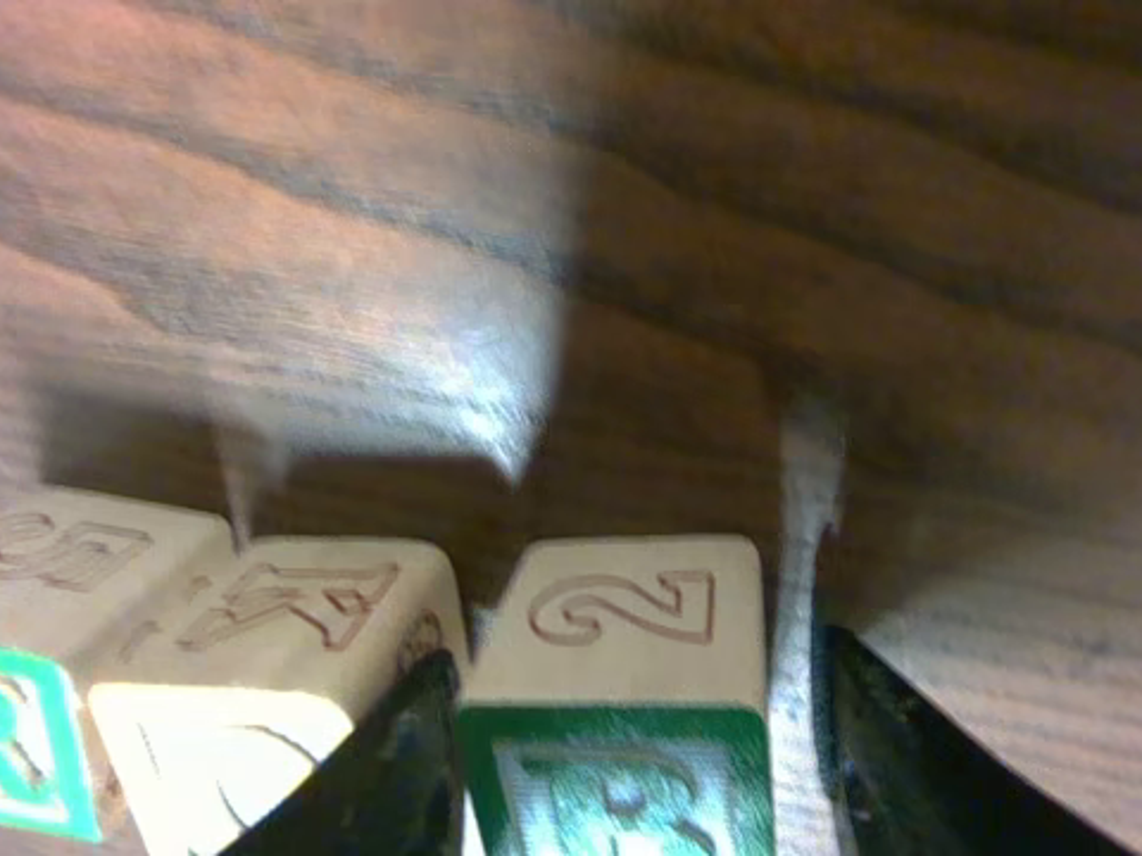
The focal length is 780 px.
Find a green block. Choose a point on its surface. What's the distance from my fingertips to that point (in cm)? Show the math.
Where the fingertips would meet: at (616, 708), depth: about 9.5 cm
Green block: at (603, 781), depth: about 7.4 cm
Ahead = object depth - fingertip depth = 7.4 - 9.5 = -2.1 cm
Right of the fingertips: about -0.1 cm
Down from the fingertips: about 0.0 cm
Total distance = sqrt(ahead^2 + right^2 + down^2) = sqrt((-2.1)^2 + (-0.1)^2 + 0.0^2) = 2.1 cm
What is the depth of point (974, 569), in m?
0.094
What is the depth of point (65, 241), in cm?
9.5
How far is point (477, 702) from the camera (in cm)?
7.4
